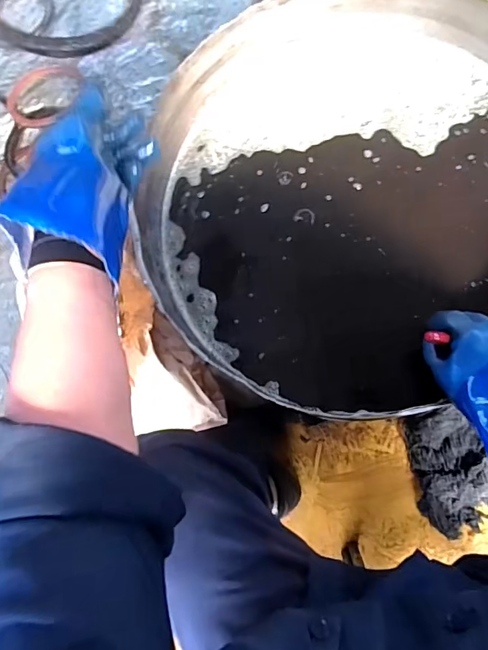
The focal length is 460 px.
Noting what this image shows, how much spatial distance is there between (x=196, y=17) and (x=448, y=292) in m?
0.836

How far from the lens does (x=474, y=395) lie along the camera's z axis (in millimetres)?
429

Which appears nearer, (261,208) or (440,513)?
(261,208)

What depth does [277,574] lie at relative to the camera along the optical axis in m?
0.426

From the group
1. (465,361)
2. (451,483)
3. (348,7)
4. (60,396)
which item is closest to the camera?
(60,396)

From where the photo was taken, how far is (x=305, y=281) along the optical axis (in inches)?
23.81

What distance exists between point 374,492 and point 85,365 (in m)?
0.661

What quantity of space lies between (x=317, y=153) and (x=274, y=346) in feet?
0.909

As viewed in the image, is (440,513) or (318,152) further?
(440,513)

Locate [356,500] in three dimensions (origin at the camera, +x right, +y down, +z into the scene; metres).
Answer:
(0.213, 0.323, 0.811)

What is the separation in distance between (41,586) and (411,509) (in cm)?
71.9

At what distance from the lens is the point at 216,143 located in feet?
2.155

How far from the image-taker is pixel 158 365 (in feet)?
2.178

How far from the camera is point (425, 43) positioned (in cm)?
61.4

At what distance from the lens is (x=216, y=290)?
622 mm

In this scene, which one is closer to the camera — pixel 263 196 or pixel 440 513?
pixel 263 196

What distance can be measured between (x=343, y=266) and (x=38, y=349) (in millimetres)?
407

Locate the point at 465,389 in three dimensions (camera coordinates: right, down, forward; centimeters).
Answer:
(22.8, 6.6, 43.9)

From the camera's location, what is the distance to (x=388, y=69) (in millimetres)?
622

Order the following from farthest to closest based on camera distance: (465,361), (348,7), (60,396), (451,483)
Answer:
(451,483), (348,7), (465,361), (60,396)

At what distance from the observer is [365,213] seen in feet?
1.987

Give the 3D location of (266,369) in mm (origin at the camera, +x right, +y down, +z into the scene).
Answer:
(35, 59, 592)

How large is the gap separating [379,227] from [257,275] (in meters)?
0.176
